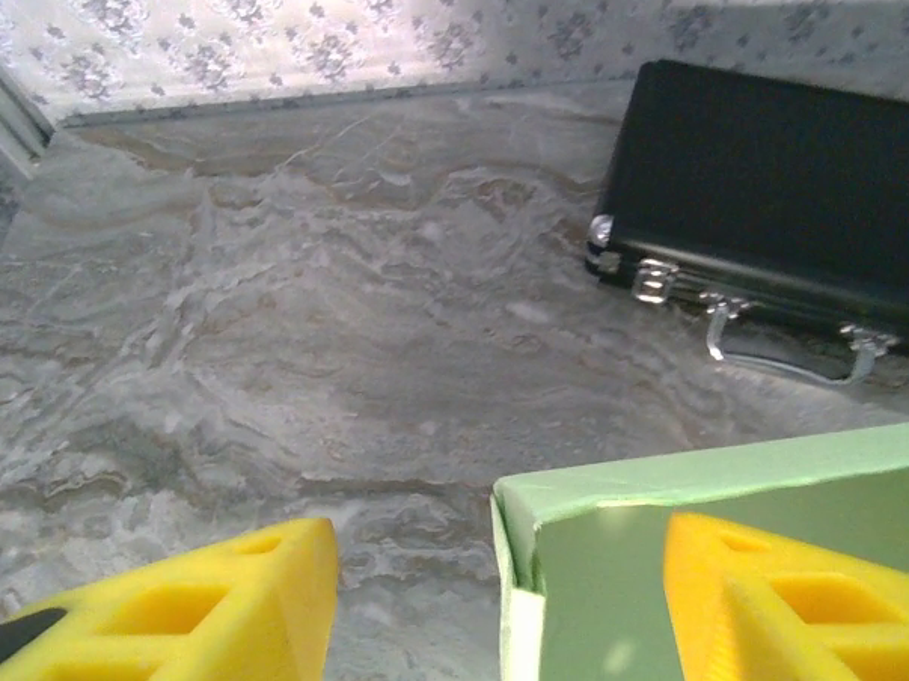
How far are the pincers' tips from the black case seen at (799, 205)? It measures 15.6 inches.
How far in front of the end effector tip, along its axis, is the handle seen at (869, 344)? 10.8 inches forward.
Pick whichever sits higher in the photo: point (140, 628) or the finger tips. In the photo, the finger tips appear higher than point (140, 628).
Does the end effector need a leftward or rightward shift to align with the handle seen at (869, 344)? Confirmed: right.
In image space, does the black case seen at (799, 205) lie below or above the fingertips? The black case seen at (799, 205) appears above the fingertips in the camera image.
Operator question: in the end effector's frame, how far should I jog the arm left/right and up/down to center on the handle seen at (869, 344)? The gripper should go 9.6 inches right and 4.1 inches down.
